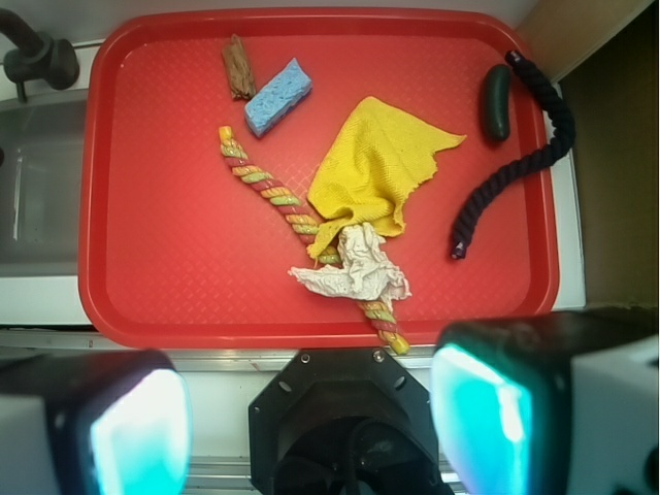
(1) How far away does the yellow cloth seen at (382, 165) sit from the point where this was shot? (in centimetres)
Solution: 27.3
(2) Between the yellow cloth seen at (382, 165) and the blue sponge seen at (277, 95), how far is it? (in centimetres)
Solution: 10.6
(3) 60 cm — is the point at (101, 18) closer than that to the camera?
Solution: yes
